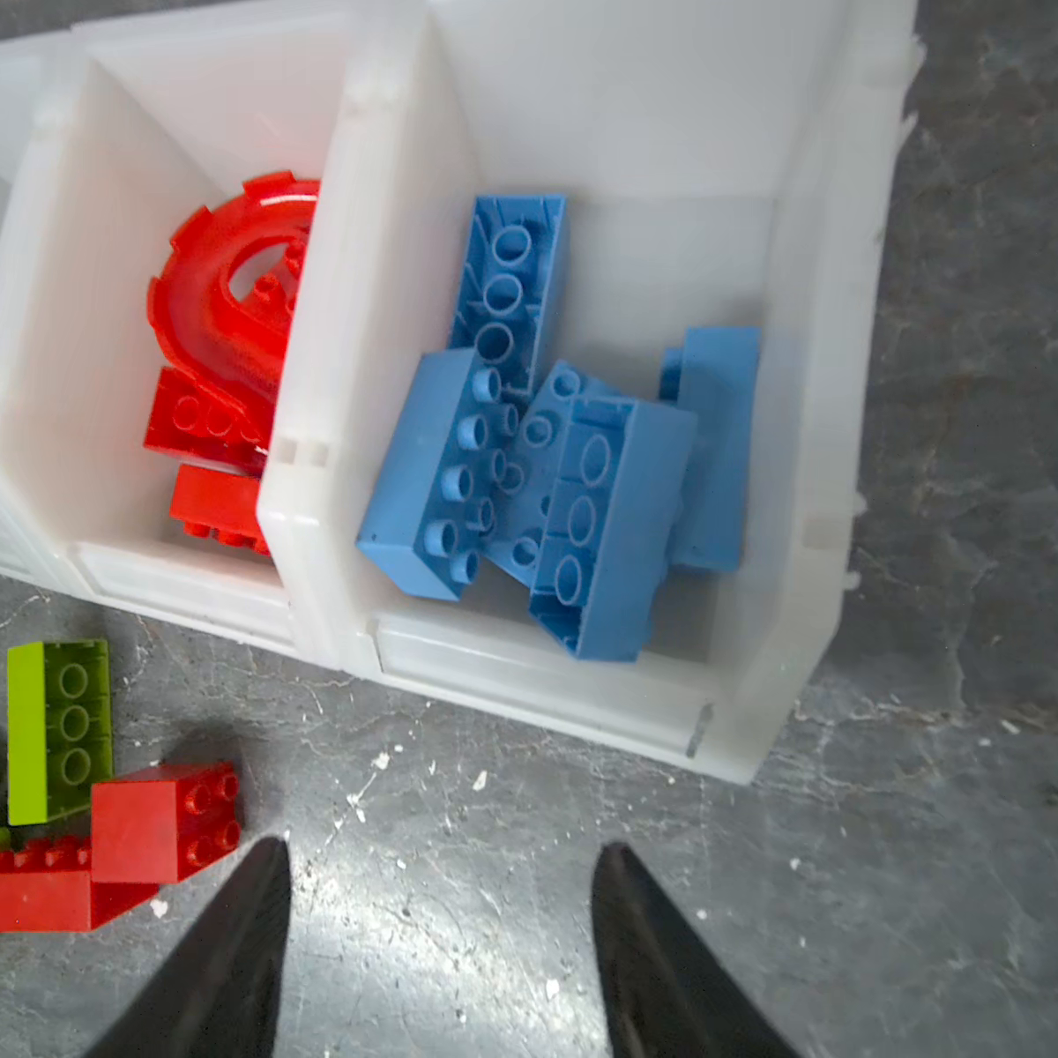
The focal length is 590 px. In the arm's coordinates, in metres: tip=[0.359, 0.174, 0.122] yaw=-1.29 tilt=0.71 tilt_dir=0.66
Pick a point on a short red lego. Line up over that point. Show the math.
Short red lego: pixel (163, 825)
Going straight down, the gripper lands at: (555, 756)
Gap right in the image ≈ -0.129 m
Gap up in the image ≈ -0.024 m
Image right, in the arm's axes = (cos(yaw), sin(yaw)) = (cos(-1.29), sin(-1.29)) = (0.277, -0.961)
Image up, in the arm's axes = (-sin(yaw), cos(yaw)) = (0.961, 0.277)
Move = gap right × image right + gap up × image up = -0.129 × (0.277, -0.961) + (-0.024) × (0.961, 0.277) = (-0.059, 0.117) m
New position = tip + move = (0.359, 0.174) + (-0.059, 0.117) = (0.300, 0.291) m
Distance to move = √((-0.059)² + 0.117²) = 0.131 m
Lined up already (within 0.02 m)? 0.131 ≥ 0.02, so no
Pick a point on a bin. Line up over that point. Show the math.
Bin: pixel (531, 673)
Going straight down, the gripper lands at: (555, 756)
Gap right in the image ≈ 0.000 m
Gap up in the image ≈ 0.026 m
Image right, in the arm's axes = (cos(yaw), sin(yaw)) = (cos(-1.29), sin(-1.29)) = (0.277, -0.961)
Image up, in the arm's axes = (-sin(yaw), cos(yaw)) = (0.961, 0.277)
Move = gap right × image right + gap up × image up = 0.000 × (0.277, -0.961) + 0.026 × (0.961, 0.277) = (0.025, 0.007) m
New position = tip + move = (0.359, 0.174) + (0.025, 0.007) = (0.384, 0.181) m
Distance to move = √(0.025² + 0.007²) = 0.026 m
Lined up already (within 0.02 m)? 0.026 ≥ 0.02, so no
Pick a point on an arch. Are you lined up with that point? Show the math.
Arch: pixel (221, 275)
Going straight down, the gripper lands at: (555, 756)
Gap right in the image ≈ -0.112 m
Gap up in the image ≈ 0.157 m
Image right, in the arm's axes = (cos(yaw), sin(yaw)) = (cos(-1.29), sin(-1.29)) = (0.277, -0.961)
Image up, in the arm's axes = (-sin(yaw), cos(yaw)) = (0.961, 0.277)
Move = gap right × image right + gap up × image up = -0.112 × (0.277, -0.961) + 0.157 × (0.961, 0.277) = (0.120, 0.151) m
New position = tip + move = (0.359, 0.174) + (0.120, 0.151) = (0.479, 0.325) m
Distance to move = √(0.120² + 0.151²) = 0.193 m
Lined up (within 0.02 m)? 0.193 ≥ 0.02, so no
